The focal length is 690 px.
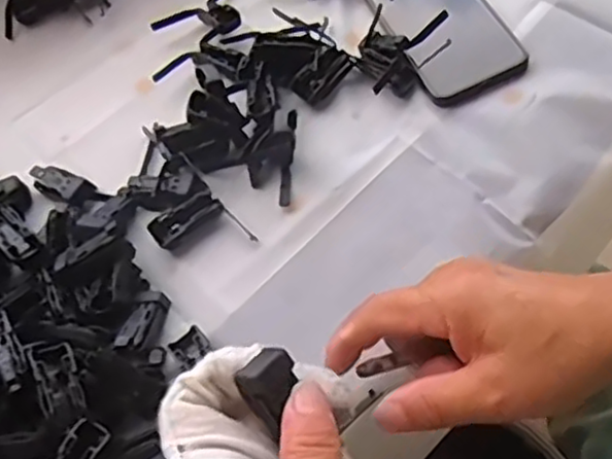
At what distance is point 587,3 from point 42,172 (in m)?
0.41

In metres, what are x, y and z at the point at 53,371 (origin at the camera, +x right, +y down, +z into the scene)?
(-0.138, 0.078, 0.411)

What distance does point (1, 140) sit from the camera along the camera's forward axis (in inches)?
21.96

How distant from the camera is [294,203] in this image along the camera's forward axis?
18.34 inches

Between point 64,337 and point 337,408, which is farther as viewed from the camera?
point 64,337

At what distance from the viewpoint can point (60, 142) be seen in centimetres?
53.6

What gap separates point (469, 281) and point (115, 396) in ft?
0.74

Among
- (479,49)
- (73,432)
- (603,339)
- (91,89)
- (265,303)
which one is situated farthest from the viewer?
(91,89)

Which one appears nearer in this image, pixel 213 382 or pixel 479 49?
pixel 213 382

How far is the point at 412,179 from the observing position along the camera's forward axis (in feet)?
1.47

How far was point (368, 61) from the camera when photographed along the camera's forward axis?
495 millimetres

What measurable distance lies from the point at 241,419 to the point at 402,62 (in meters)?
0.30

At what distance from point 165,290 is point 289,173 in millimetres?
111

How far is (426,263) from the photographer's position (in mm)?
416

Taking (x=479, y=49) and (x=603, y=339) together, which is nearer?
(x=603, y=339)

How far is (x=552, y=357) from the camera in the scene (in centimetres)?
26.5

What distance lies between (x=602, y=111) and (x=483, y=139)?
0.08 m

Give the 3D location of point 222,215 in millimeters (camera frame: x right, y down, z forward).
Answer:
(-54, -10, 470)

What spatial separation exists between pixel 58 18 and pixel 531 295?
0.50 meters

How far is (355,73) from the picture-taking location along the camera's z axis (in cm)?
50.7

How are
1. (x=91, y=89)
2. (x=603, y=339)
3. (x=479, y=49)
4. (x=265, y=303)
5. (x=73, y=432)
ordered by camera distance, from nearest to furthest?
(x=603, y=339) < (x=73, y=432) < (x=265, y=303) < (x=479, y=49) < (x=91, y=89)

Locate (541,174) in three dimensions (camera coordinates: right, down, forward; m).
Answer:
(0.152, -0.036, 0.428)

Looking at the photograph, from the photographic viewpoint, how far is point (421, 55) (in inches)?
19.85
